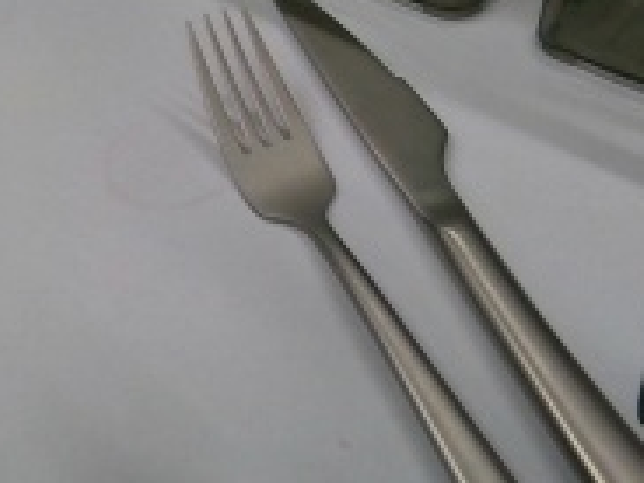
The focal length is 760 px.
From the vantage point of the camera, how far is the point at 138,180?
0.198 metres

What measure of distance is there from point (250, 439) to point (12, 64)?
0.512 feet

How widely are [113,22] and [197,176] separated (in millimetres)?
84

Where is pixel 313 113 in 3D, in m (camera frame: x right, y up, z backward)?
(-0.003, 0.035, -0.211)

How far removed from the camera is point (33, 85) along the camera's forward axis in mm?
228

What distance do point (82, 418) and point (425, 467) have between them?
6.9cm

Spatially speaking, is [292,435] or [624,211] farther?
[624,211]

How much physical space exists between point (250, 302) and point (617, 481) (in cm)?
7.8

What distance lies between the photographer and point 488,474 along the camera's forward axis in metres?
0.144

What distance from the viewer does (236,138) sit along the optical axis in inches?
8.08

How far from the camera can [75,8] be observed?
255 millimetres

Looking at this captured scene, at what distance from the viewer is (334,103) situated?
0.697 feet

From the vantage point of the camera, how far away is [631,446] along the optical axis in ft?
0.477

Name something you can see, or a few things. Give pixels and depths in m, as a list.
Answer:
- steel fork (281, 166): 0.198 m

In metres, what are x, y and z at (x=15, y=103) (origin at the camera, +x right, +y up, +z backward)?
(-0.095, 0.043, -0.223)

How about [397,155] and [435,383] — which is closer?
[435,383]

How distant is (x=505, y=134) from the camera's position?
20.0 centimetres
